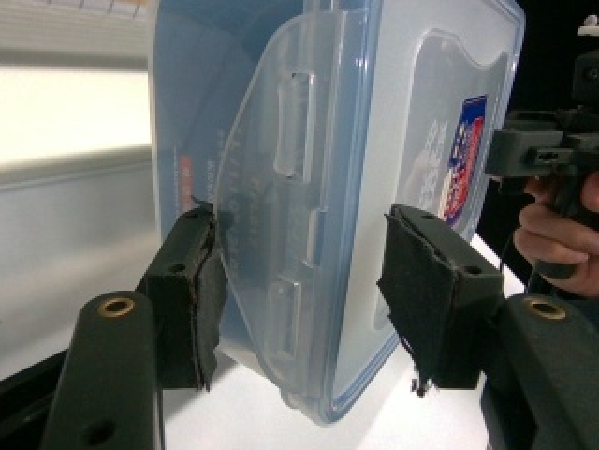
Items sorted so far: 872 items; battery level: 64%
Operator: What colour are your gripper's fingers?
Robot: My gripper's fingers are black.
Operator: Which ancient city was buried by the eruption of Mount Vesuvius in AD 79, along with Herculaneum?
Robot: Pompeii
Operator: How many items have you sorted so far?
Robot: I have sorted 872 items so far.
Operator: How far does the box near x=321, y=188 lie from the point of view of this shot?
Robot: 93 mm
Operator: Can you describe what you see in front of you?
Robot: A clear, blue-tinted plastic container with a clip-on side flap is tilted up between two dark gripper fingers. There is a pale surface below it, and on the right a hand is holding a dark device against a black background.
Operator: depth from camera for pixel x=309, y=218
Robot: 96 mm
